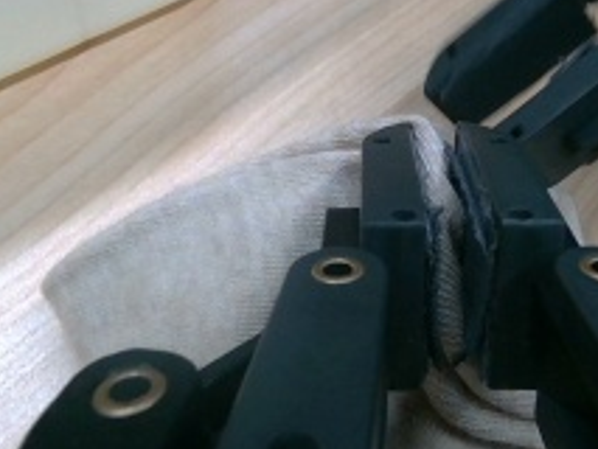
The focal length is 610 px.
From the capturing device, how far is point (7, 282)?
0.137m

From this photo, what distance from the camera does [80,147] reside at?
15.6 cm

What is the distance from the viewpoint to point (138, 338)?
0.332ft

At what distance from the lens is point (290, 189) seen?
3.63 inches

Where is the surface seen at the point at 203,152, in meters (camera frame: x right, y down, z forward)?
(-0.023, -0.018, 0.158)

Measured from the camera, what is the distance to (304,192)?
0.092 meters

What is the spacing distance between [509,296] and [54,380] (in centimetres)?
9.4

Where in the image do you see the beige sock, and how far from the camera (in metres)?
[217,256], 0.095 metres

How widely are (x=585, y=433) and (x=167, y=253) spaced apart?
6.5 centimetres

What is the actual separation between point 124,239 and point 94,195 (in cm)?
5.1

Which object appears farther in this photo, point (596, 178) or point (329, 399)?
point (596, 178)

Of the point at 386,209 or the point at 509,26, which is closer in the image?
the point at 386,209

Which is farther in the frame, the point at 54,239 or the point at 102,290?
the point at 54,239

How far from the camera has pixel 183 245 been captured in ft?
0.319

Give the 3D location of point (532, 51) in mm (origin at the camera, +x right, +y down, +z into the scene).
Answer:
(55, -41, 135)

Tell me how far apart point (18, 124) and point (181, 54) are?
4.5 centimetres

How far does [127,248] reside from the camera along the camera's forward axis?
4.02 inches

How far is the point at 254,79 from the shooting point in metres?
0.172
